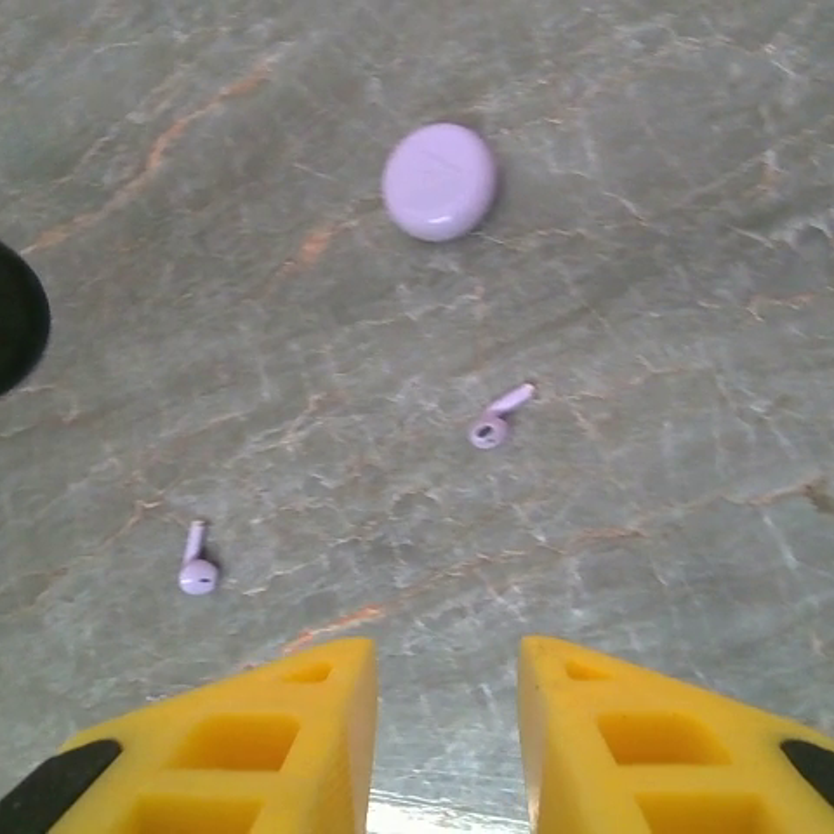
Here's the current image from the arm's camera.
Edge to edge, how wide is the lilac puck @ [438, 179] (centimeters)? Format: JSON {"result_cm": 5.0}
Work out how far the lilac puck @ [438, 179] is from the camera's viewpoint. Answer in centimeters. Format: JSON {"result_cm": 27.9}
